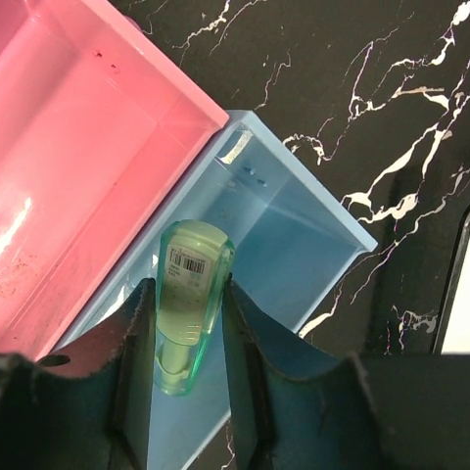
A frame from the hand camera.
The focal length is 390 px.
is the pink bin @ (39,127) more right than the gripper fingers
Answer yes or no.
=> no
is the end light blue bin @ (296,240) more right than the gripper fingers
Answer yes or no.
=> yes
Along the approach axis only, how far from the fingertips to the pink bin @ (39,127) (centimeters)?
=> 6.1cm
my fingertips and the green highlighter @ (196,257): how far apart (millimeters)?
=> 26mm
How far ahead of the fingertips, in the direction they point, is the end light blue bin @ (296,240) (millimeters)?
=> 30mm
